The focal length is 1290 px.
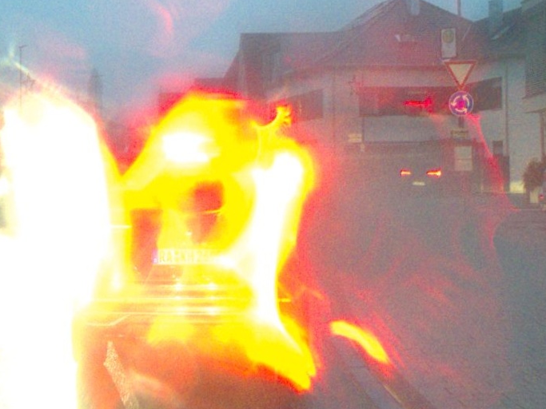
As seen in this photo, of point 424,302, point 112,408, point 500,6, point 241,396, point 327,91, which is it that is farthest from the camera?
point 327,91

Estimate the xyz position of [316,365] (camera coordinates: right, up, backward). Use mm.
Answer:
(303, -1103, -9418)

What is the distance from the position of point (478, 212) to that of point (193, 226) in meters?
24.8

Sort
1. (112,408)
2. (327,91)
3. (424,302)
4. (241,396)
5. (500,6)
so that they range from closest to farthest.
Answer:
(112,408), (241,396), (424,302), (500,6), (327,91)

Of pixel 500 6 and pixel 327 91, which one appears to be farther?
pixel 327 91

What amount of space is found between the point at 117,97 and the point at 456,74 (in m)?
25.2

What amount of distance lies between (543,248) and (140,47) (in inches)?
494

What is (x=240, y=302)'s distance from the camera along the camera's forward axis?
899cm

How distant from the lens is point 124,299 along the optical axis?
897 centimetres

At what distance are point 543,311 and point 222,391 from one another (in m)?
4.93

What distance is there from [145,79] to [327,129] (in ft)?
232

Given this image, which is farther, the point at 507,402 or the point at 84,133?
the point at 84,133

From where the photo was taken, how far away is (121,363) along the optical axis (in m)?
8.99

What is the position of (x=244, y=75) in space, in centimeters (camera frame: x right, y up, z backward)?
(-20, 86, -899)

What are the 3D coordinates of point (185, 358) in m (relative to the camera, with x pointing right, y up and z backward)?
(-0.61, -1.02, -8.97)

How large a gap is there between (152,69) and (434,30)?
2509 cm

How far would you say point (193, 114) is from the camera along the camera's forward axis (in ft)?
29.8

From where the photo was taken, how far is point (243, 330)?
9.01 meters

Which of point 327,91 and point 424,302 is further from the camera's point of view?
point 327,91

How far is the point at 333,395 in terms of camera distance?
8937 mm

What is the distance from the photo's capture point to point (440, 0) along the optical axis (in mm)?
33159

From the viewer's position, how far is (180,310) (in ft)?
29.5

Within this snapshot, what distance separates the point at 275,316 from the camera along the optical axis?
906cm
